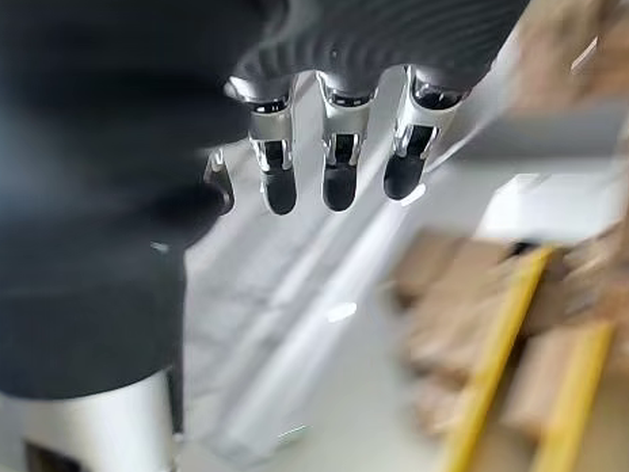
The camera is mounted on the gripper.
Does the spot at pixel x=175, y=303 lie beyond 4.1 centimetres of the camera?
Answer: Yep
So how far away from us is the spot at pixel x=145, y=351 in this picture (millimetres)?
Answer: ~86 millimetres
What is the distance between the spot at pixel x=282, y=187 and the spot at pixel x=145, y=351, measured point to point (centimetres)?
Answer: ~9.1 centimetres
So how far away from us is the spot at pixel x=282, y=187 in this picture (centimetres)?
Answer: ~16.2 centimetres
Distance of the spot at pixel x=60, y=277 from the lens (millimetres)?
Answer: ~67 millimetres
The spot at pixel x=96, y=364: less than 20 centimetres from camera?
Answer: Yep
